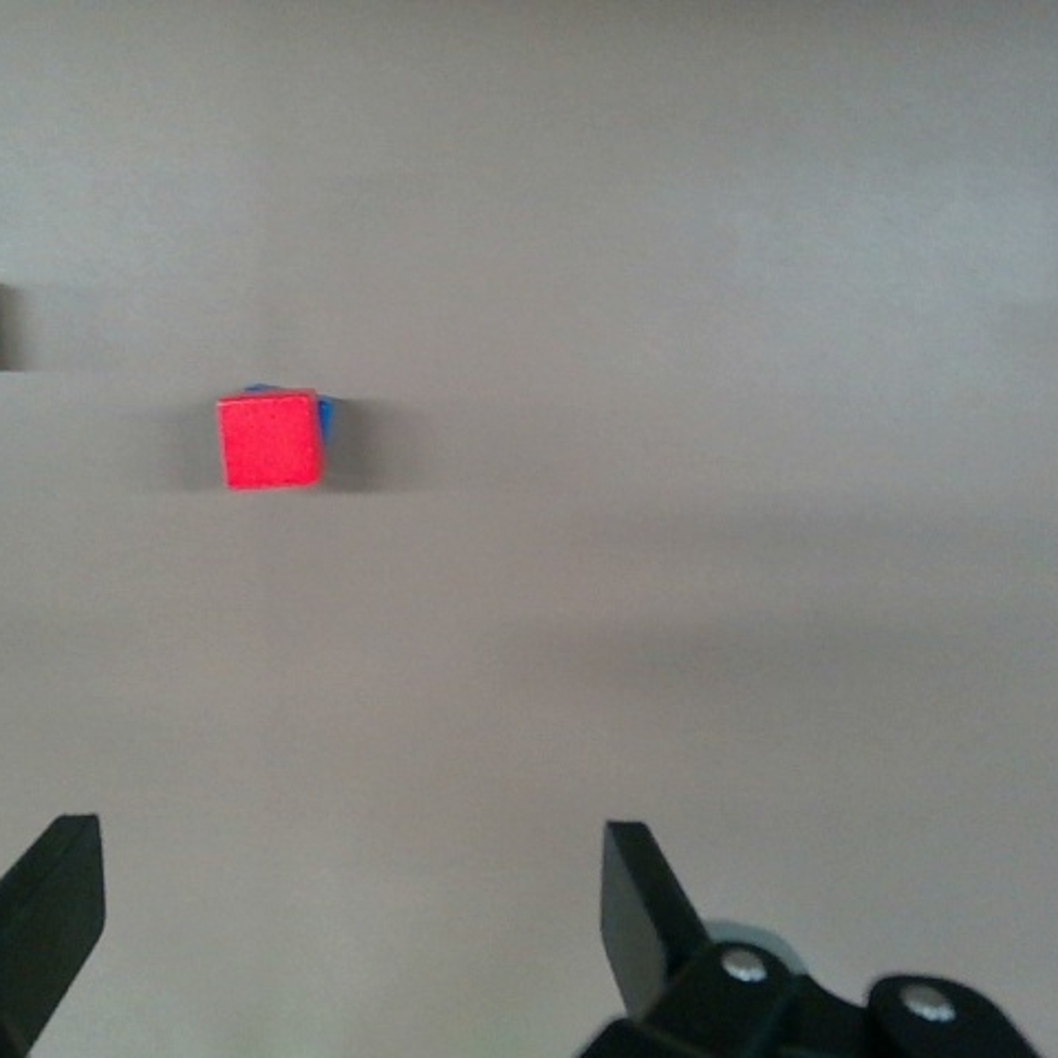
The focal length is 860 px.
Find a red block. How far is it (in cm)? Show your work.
Location: (270, 437)
Edges: (221, 443), (320, 434)
Size in pixels = √((320 − 221)² + (443 − 434)²) = 99 px
Physical size ≈ 5.4 cm
Distance = focal length × physical size / size in pixels = 860 × 5.4 / 99 = 46.9 cm
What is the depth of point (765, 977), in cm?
10.2
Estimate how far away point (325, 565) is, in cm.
57.2
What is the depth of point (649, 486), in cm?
56.2
